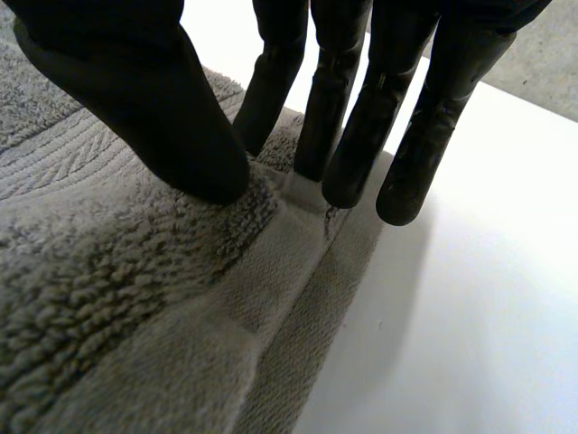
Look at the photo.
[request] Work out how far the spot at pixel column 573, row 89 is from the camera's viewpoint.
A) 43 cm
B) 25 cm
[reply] A
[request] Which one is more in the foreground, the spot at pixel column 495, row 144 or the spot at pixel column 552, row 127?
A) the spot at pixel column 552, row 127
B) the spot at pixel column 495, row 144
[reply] B
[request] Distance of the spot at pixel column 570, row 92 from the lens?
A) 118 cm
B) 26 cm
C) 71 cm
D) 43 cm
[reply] D
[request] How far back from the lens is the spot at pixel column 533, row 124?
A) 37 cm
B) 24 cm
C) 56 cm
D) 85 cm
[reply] A
